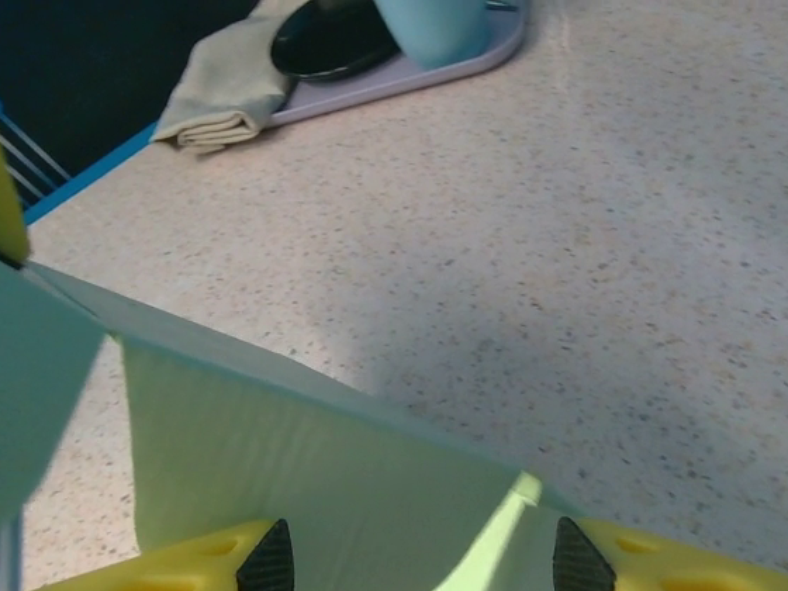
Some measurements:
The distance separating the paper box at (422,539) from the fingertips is 0.029 m.
